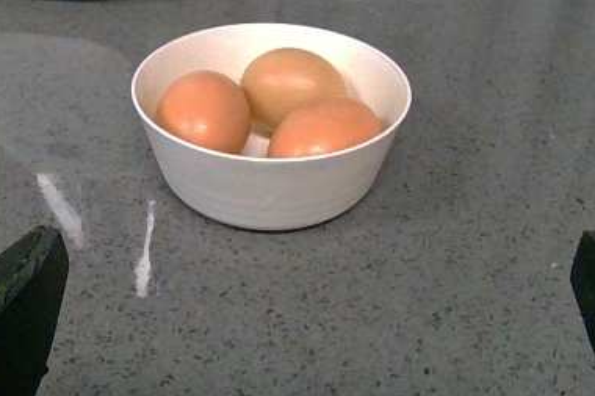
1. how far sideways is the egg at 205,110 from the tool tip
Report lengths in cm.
3.0 centimeters to the left
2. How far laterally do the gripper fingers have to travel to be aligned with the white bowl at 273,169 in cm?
0.3 centimeters to the left
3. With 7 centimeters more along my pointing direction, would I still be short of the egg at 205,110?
yep
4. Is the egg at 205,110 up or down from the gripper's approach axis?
down
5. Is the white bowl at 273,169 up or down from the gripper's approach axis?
down
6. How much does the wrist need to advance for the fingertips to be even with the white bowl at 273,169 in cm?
~10.4 centimeters
